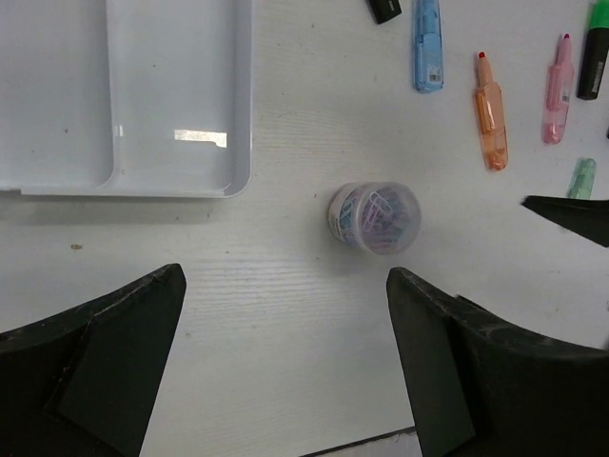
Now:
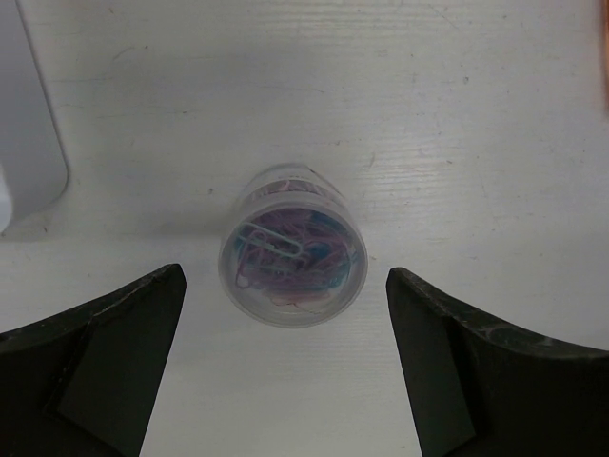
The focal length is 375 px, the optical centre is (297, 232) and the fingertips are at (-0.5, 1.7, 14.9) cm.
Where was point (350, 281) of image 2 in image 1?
[410, 233]
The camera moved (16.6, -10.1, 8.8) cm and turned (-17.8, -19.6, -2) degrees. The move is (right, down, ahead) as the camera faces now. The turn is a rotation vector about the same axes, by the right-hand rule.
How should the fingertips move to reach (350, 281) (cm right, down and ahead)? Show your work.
Match in image 1: (410, 233)
Lens distortion: small
With the camera's turn undone = (410, 233) rotated by (17.8, 19.6, 2) degrees = (588, 107)
Disparity in x = 588 − 350 = 238 px
Pixels from centre = 588 − 297 = 291 px
Depth = (focal length × move right − pixels from centre × move ahead) ÷ disparity = (375 × 16.6 − 291 × 8.8) ÷ 238 = (6225 − 2560.8) ÷ 238 = 3664.2 ÷ 238 = 15.4 cm
Right of the camera = (x − centre x) × depth ÷ focal length = (350 − 297) × 15.4 ÷ 375 = 2.2 cm
Down from the camera = (y − centre y) × depth ÷ focal length = (281 − 232) × 15.4 ÷ 375 = 2.0 cm
Offset = (right, down, depth) − fingertips = (2.2, 2.0, 15.4) − (-0.5, 1.7, 14.9) = (2.7, 0.3, 0.5) cm
Is that point where the fingertips would close? maybe
